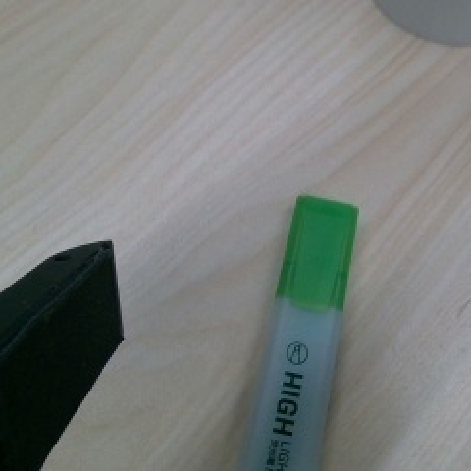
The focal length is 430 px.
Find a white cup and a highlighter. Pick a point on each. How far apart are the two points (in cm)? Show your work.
White cup: pixel (456, 18), depth ≈ 18.8 cm
Highlighter: pixel (307, 344), depth ≈ 13.9 cm
Gap across the image ≈ 14.9 cm
Depth gap = 18.8 - 13.9 = 4.9 cm
Distance = sqrt(gap across the image^2 + depth gap^2) = sqrt(14.9^2 + 4.9^2) = 15.7 cm
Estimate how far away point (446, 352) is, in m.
0.154
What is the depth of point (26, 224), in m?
0.166
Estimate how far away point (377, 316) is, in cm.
15.7
